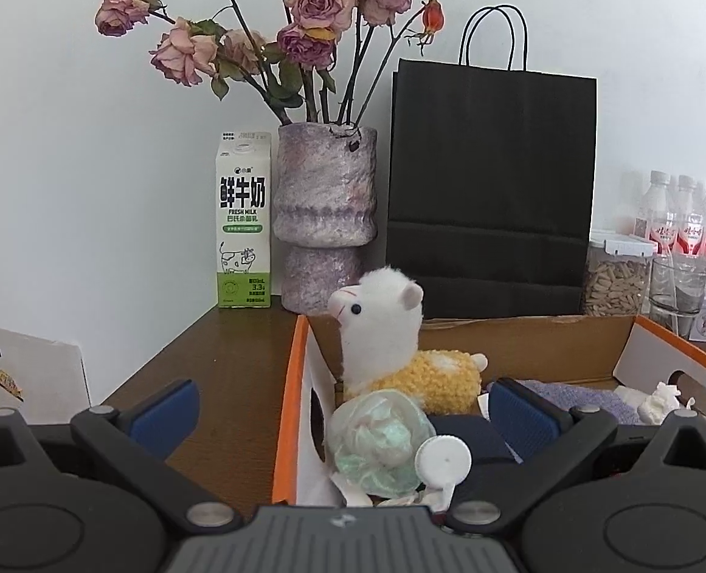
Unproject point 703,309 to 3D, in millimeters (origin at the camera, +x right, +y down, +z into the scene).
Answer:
(488, 37, 494)

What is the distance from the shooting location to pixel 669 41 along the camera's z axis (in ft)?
1.690

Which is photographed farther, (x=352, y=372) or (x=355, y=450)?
(x=352, y=372)

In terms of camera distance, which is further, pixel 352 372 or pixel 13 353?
pixel 13 353

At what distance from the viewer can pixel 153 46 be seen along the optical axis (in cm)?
60.5

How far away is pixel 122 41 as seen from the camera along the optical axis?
0.606m

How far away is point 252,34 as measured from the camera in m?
0.495

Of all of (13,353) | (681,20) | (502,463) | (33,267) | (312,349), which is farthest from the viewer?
(13,353)

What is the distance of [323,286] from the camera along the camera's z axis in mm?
567

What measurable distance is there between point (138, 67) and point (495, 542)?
77.7cm

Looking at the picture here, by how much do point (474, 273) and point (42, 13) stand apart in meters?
0.893

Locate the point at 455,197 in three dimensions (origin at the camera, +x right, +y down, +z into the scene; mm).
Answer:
(121, -104, 522)

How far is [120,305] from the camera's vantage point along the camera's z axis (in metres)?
0.728

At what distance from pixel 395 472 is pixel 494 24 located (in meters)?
0.587

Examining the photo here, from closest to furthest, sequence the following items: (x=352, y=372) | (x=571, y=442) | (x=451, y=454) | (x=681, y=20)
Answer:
(x=571, y=442)
(x=451, y=454)
(x=352, y=372)
(x=681, y=20)

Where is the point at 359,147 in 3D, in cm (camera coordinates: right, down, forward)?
(0.8, -16.3, 51.9)

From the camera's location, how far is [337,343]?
0.373m

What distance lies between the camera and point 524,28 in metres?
0.546

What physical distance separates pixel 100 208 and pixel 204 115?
25.0cm

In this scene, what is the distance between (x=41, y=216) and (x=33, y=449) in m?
0.841

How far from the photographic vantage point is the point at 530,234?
0.518 m

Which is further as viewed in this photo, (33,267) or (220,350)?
(33,267)

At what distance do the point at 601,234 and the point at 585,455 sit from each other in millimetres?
576
